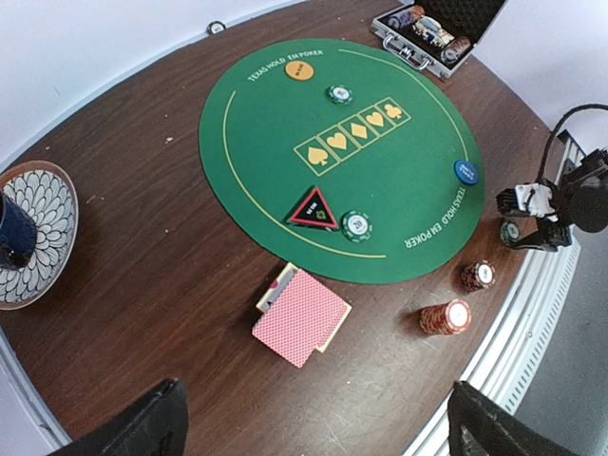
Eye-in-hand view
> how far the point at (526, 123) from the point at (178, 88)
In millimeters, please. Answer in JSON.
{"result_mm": 757}
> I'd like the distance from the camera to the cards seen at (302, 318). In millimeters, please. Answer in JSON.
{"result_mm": 334}
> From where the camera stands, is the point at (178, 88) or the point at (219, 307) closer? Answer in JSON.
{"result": "point at (219, 307)"}
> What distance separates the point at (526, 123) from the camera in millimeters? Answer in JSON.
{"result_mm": 619}
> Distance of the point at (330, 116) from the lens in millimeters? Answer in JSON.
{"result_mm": 480}
